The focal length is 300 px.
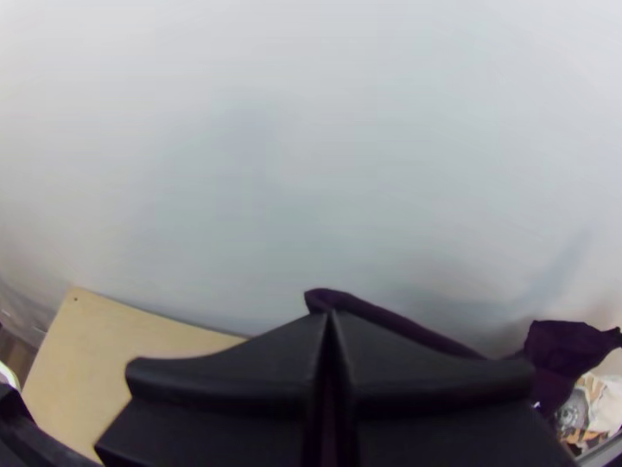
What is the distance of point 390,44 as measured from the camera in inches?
8.50

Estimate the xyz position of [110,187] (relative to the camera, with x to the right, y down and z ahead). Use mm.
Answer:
(-249, -58, 306)

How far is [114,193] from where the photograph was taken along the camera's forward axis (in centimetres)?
31.1

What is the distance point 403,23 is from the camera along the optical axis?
20.2cm

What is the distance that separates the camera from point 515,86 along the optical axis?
225 millimetres

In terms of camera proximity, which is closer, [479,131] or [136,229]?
[479,131]

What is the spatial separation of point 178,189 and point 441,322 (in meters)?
0.461

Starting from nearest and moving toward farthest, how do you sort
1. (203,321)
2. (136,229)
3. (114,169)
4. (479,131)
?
1. (479,131)
2. (114,169)
3. (136,229)
4. (203,321)

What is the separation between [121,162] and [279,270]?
0.800ft

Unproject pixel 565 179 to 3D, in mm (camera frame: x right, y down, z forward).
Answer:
(338, -75, 286)

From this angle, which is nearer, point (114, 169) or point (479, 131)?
point (479, 131)

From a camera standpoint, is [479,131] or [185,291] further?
[185,291]

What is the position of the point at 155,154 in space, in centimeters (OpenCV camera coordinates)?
(-16.9, -8.5, 28.3)

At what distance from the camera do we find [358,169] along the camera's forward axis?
0.298 meters

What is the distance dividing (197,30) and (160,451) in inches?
11.23

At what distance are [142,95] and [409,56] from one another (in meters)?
0.256

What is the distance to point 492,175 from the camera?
29.4 centimetres

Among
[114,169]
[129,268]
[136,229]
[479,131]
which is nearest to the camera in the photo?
[479,131]

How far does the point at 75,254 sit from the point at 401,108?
513 mm

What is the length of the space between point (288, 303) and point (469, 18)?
425 mm

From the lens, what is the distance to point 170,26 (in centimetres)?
19.9

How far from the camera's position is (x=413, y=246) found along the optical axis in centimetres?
36.4

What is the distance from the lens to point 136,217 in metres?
0.335
